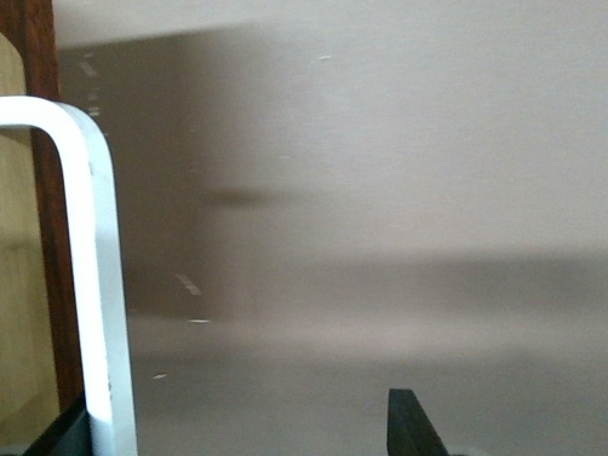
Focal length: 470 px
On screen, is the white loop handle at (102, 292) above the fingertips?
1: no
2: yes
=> 2
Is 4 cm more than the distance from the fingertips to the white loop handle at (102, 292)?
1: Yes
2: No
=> 2
